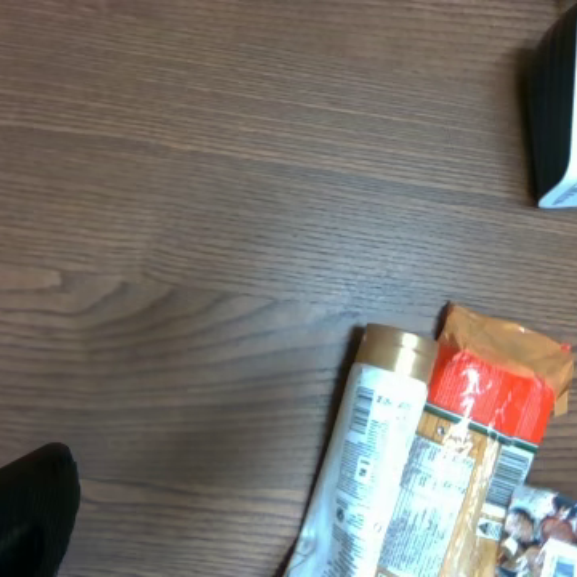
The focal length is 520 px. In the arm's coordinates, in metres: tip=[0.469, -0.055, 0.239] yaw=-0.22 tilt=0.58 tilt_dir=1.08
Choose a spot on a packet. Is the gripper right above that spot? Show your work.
Packet: pixel (504, 367)
Spot straight below the gripper: (275, 381)
Error right in the image ≈ 0.142 m
Error up in the image ≈ 0.010 m
Image right, in the arm's axes = (cos(yaw), sin(yaw)) = (cos(-0.22), sin(-0.22)) = (0.976, -0.218)
Image up, in the arm's axes = (-sin(yaw), cos(yaw)) = (0.218, 0.976)
Move = error right × image right + error up × image up = 0.142 × (0.976, -0.218) + 0.010 × (0.218, 0.976) = (0.141, -0.021) m
New position = tip + move = (0.469, -0.055) + (0.141, -0.021) = (0.610, -0.076) m
Distance to move = √(0.141² + (-0.021)²) = 0.143 m
Lined up (within 0.02 m)? 0.143 ≥ 0.02, so no
